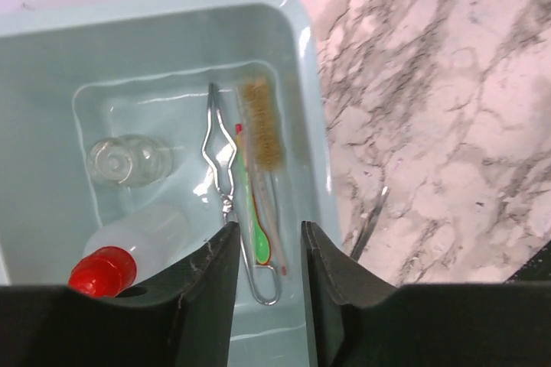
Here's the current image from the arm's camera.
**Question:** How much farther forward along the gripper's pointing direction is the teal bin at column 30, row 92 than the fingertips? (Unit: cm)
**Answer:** About 12.0 centimeters.

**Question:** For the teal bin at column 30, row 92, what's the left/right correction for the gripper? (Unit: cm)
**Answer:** 17.4 centimeters to the left.

